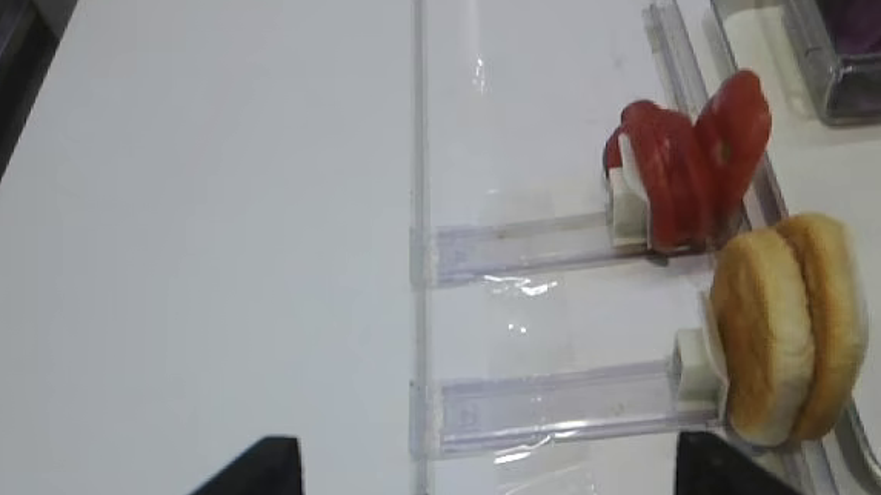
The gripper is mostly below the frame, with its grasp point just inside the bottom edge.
[request] Which way and how far, on each of its three axes, should the hand travel to reach the tomato slices at (691, 148) (centimetres)? Reply in plain English.
[reply] 10.7 cm right, 0.9 cm up and 28.2 cm forward, relative to the hand.
[request] How much further along its pointing direction must the tool tip go to reach the level of the bun halves at (789, 349) (centimetres)? Tell me briefly.
[reply] 15.6 cm.
